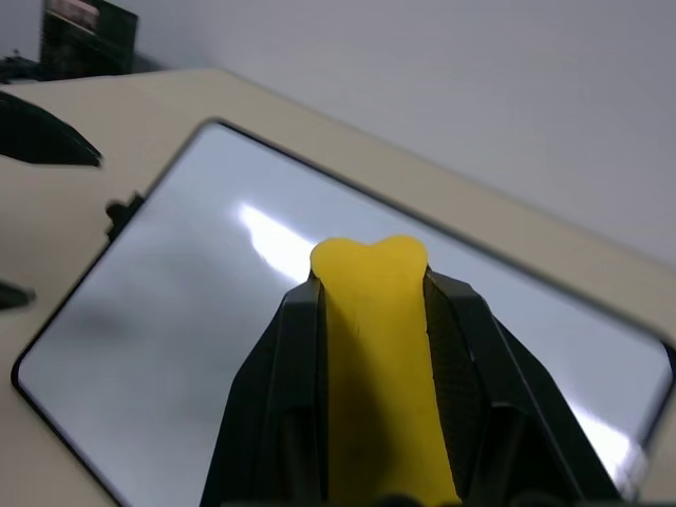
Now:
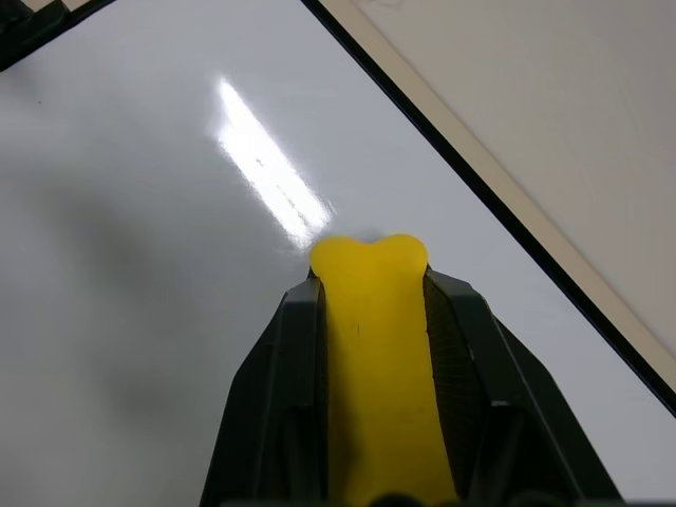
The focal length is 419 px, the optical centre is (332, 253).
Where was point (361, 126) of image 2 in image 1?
[295, 190]
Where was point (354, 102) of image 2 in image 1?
[288, 181]
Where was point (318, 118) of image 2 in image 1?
[272, 195]
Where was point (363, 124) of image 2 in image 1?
[296, 189]
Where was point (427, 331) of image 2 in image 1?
on the gripper
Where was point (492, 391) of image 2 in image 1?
on the gripper
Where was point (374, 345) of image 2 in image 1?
moved
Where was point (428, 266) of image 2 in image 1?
on the gripper
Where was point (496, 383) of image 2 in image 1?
on the gripper
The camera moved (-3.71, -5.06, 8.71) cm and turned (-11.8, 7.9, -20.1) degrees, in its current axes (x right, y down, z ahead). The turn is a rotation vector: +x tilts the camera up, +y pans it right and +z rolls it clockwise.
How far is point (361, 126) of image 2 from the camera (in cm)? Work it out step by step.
Same point in image 1: (295, 190)
Lens distortion: small
Corrected for the turn = (295, 190) rotated by (11.8, -7.9, 20.1) degrees = (275, 77)
Shift in x = 275 - 361 = -86 px
Pixels from centre = 275 - 332 = -57 px
Depth = (focal length * move right - pixels from centre * move ahead) / shift = (419 * (-3.71) - (-57) * 8.71) / (-86) = (-1554.49 - (-496.47)) / (-86) = -1058.02 / (-86) = 12.3 cm
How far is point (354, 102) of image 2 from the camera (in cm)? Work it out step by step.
Same point in image 1: (288, 181)
Lens distortion: small
Corrected for the turn = (288, 181) rotated by (11.8, -7.9, 20.1) degrees = (271, 64)
Shift in x = 271 - 354 = -83 px
Pixels from centre = 271 - 332 = -61 px
Depth = (focal length * move right - pixels from centre * move ahead) / shift = (419 * (-3.71) - (-61) * 8.71) / (-83) = (-1554.49 - (-531.31)) / (-83) = -1023.18 / (-83) = 12.3 cm
